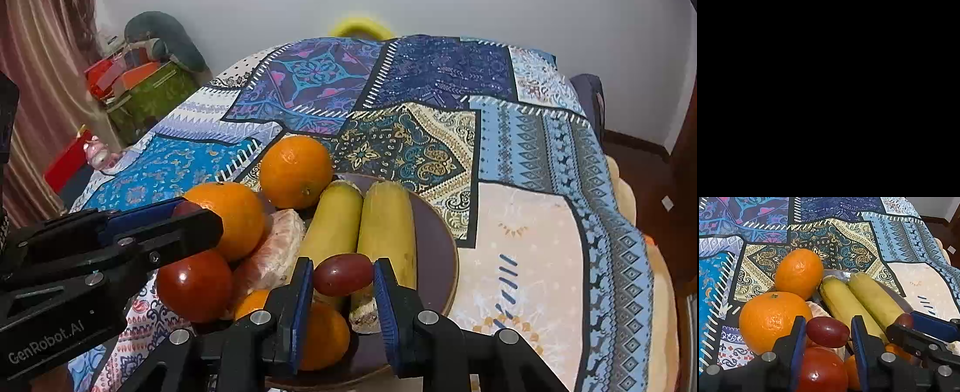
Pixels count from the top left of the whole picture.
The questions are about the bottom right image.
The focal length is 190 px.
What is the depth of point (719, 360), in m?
0.145
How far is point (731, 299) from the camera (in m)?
0.204
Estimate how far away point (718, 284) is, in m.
0.200
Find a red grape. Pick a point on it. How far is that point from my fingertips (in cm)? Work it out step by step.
Where the fingertips would meet: pixel (830, 322), depth: about 13.1 cm
Red grape: pixel (827, 331), depth: about 11.0 cm
Forward = object depth - fingertip depth = 11.0 - 13.1 = -2.1 cm
Right of the fingertips: about -0.2 cm
Down from the fingertips: about 0.0 cm
Straight-line distance = sqrt(forward^2 + right^2 + down^2) = sqrt((-2.1)^2 + (-0.2)^2 + 0.0^2) = 2.1 cm
